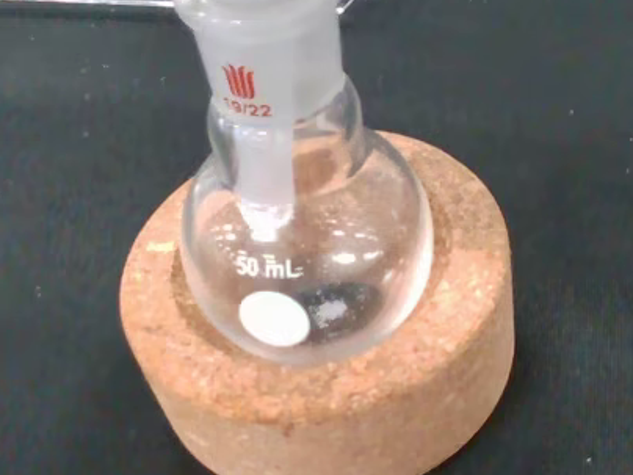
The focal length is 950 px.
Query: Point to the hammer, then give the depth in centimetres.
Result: not in frame
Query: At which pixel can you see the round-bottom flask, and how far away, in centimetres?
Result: (304, 250), 16.5 cm
